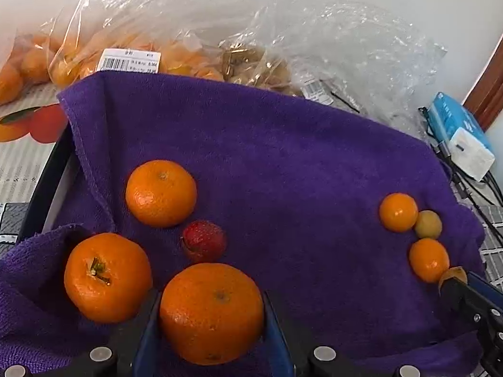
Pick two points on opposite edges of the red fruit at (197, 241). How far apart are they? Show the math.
Real span ≈ 2.4 cm
Endpoints: (180, 241), (226, 241)
Span in pixels = 226 - 180 = 46 px
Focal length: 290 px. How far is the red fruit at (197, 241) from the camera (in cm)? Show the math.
Distance from the camera = focal length * real span / span in pixels = 290 * 2.4 / 46 = 15.1 cm
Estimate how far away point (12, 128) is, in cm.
19.9
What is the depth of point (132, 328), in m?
0.087
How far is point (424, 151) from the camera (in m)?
0.238
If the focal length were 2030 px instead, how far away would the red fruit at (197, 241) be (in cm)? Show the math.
Distance from the camera = focal length * real span / span in pixels = 2030 * 2.4 / 46 = 105.9 cm
